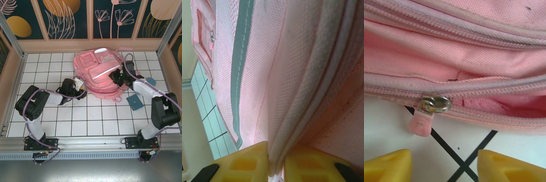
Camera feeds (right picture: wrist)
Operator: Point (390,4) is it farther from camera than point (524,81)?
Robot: No
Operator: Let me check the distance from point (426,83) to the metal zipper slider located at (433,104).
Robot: ~1.1 centimeters
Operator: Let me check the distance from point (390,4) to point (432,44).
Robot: ~2.5 centimeters
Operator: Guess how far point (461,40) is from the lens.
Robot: ~8.6 centimeters
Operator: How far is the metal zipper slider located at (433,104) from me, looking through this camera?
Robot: ~8.9 centimeters
